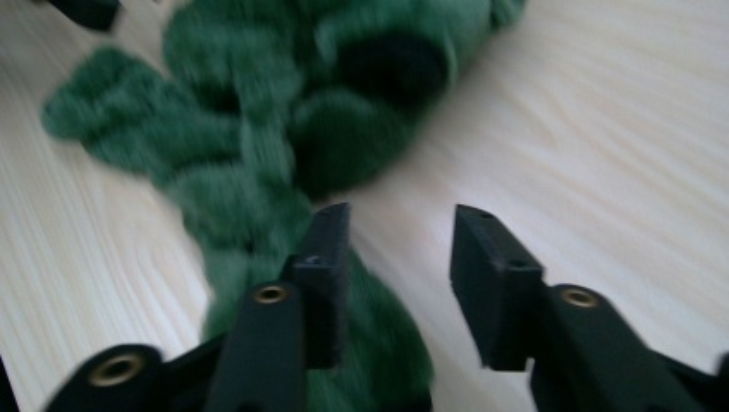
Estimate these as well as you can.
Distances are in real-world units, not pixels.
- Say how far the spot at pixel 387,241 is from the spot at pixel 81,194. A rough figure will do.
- 0.16m
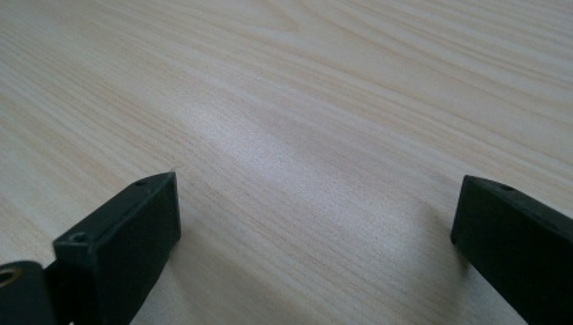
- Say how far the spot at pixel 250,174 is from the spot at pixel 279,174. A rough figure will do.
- 0.01m
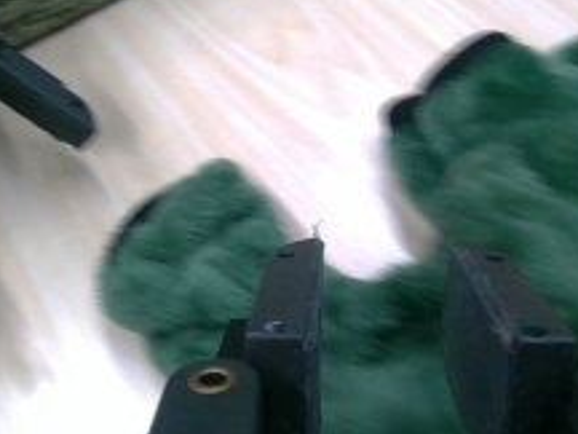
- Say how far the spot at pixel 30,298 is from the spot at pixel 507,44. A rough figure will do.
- 0.18m
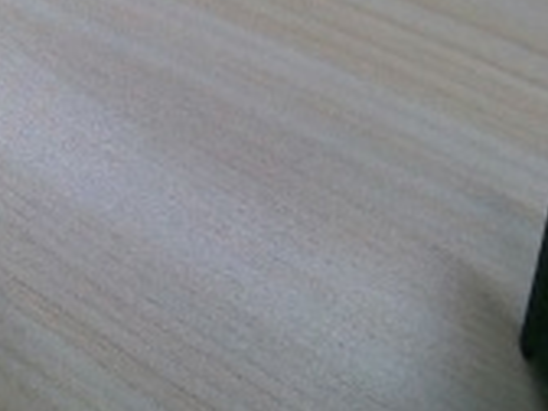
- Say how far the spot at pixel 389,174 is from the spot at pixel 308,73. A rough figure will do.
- 0.02m
